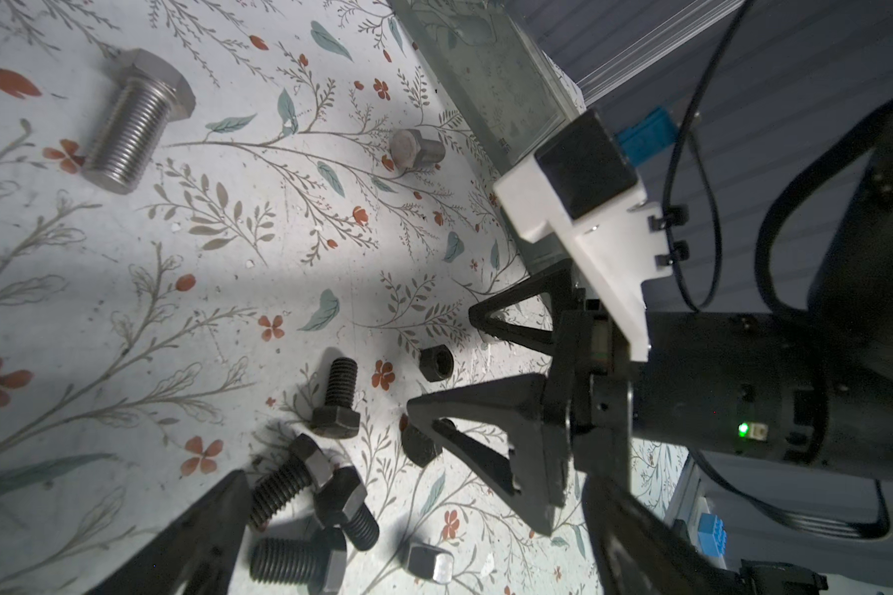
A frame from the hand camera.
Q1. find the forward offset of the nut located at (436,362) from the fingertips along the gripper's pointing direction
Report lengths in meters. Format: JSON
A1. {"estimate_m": 0.112}

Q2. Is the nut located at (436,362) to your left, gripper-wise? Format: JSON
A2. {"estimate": false}

